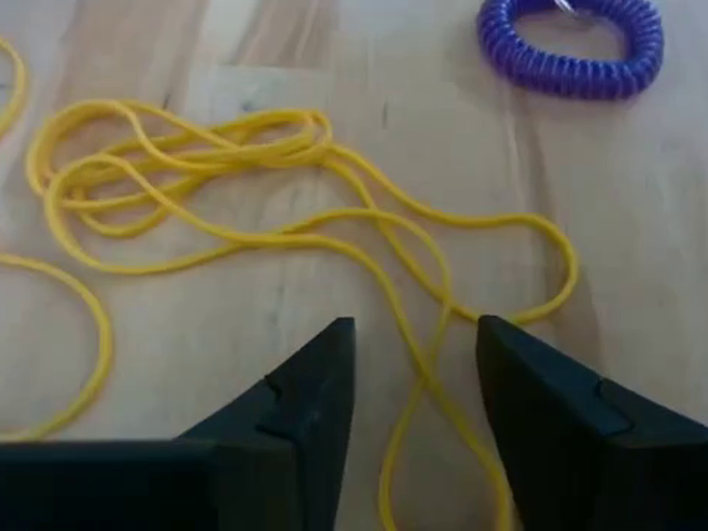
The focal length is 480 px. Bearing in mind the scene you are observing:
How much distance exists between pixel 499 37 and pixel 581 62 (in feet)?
0.081

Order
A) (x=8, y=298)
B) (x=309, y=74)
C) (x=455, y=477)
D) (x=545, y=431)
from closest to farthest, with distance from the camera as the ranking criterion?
(x=545, y=431), (x=455, y=477), (x=8, y=298), (x=309, y=74)

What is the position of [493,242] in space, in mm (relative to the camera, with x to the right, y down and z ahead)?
(35, -6, 118)

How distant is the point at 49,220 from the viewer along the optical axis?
4.83 inches

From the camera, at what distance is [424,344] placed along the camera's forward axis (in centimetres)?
10.8

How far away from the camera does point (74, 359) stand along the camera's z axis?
0.363 ft

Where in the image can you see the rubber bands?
(280, 207)

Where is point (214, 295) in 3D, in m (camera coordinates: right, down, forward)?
(-0.033, 0.007, 0.116)

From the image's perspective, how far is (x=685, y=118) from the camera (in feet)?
0.429

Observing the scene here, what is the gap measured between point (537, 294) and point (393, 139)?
5.7cm

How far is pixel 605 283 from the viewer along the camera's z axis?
0.368ft

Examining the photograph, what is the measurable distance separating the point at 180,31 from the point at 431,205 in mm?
99

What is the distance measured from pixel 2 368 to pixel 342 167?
9.2 centimetres

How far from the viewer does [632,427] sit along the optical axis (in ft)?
0.196

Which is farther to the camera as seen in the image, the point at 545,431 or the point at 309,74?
the point at 309,74

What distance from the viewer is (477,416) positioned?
4.01 inches

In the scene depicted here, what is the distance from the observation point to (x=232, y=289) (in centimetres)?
11.6

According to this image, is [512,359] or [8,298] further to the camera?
[8,298]
